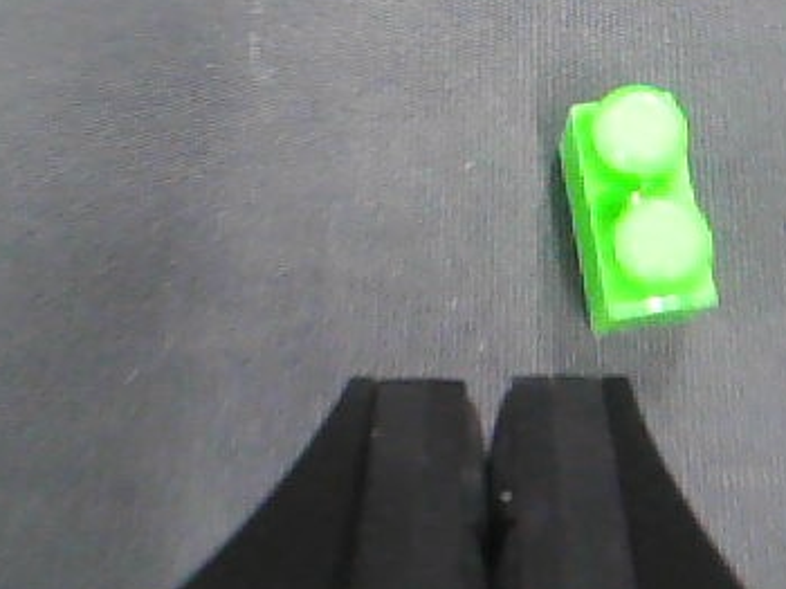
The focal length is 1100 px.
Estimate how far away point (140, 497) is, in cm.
31.4
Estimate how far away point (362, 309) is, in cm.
33.4
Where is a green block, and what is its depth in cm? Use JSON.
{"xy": [641, 230], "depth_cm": 29.2}
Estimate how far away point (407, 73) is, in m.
0.360
